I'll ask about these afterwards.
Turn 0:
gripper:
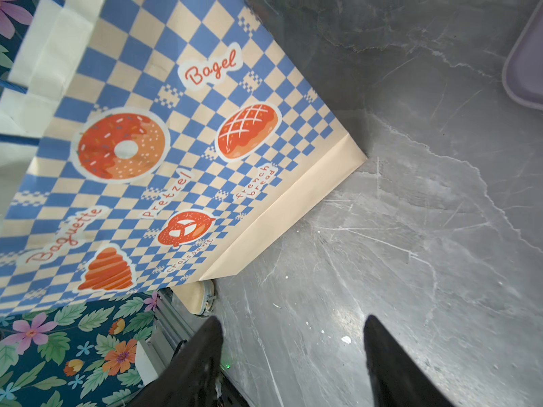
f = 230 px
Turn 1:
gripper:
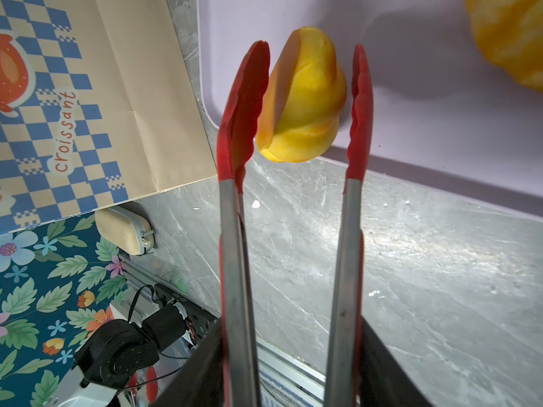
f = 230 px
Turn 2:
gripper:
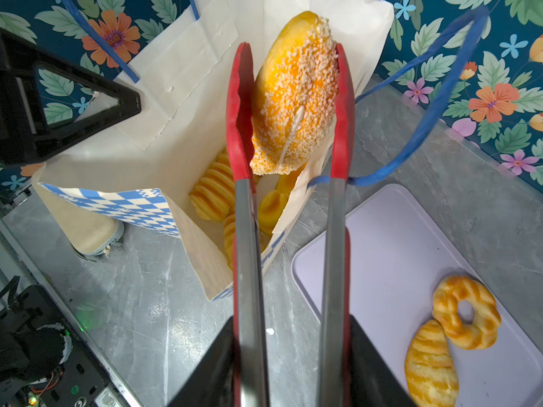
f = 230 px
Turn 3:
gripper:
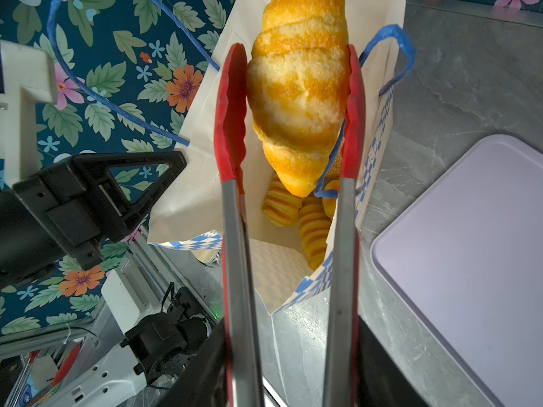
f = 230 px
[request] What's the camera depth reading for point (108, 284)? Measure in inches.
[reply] 22.9 inches
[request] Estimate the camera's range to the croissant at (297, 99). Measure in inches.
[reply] 4.5 inches
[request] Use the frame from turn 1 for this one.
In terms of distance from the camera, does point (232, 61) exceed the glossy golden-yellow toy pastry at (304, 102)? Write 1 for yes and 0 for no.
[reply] 1
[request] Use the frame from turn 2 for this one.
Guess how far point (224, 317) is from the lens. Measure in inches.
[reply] 15.3 inches
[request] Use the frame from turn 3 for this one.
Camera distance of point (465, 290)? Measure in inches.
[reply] 12.2 inches
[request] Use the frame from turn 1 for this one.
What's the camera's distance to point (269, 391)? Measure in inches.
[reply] 13.8 inches
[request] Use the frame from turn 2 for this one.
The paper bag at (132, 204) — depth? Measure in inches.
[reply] 6.7 inches
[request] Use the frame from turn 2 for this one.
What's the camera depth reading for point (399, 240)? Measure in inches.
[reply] 15.8 inches
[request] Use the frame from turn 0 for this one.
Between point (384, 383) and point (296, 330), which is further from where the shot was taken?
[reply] Point (296, 330)
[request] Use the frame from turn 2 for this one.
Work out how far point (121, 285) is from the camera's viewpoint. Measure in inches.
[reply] 16.2 inches
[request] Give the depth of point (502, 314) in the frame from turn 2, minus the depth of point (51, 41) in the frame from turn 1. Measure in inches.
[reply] 6.6 inches
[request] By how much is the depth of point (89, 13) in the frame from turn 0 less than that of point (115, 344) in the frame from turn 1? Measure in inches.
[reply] 10.5 inches
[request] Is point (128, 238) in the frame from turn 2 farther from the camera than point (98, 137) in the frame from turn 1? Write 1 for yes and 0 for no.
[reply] 1
